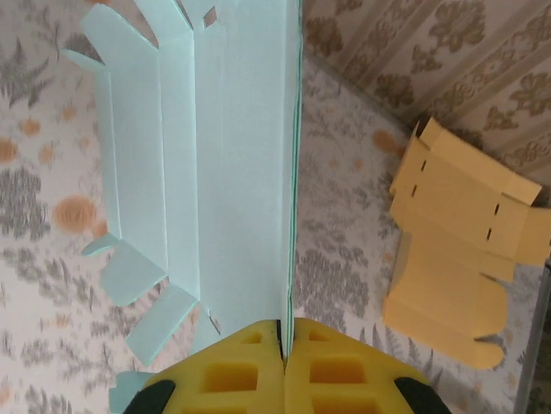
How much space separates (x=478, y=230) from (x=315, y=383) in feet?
1.881

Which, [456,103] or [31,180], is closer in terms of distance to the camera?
[31,180]

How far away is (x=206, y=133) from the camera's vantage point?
0.482 ft

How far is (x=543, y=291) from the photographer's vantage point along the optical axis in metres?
0.556

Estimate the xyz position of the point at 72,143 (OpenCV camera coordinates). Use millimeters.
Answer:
(-238, -74, 409)

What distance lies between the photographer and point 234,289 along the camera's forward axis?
13.8 centimetres

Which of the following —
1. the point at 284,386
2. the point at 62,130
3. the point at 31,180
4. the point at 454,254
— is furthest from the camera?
the point at 454,254

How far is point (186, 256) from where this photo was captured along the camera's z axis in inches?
7.29

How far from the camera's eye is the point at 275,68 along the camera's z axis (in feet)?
0.327

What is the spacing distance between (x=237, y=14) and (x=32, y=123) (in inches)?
15.48

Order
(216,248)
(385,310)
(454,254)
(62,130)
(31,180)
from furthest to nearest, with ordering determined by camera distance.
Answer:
1. (454,254)
2. (385,310)
3. (62,130)
4. (31,180)
5. (216,248)

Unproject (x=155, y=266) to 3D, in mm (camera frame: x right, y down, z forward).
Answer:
(-78, 39, 228)

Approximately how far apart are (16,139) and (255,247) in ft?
1.325

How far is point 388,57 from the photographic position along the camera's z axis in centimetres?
52.0

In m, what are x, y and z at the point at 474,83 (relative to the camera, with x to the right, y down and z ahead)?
(0.277, -0.172, 0.481)

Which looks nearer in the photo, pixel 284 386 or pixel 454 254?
pixel 284 386

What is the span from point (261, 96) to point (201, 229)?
0.254 feet

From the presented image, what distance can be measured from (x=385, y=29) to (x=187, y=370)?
537 mm

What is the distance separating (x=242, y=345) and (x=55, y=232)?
376mm

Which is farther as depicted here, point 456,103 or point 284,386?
point 456,103

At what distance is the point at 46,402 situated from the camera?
32.9 cm

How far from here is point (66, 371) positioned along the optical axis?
34.0 centimetres

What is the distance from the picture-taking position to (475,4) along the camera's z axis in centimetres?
40.8
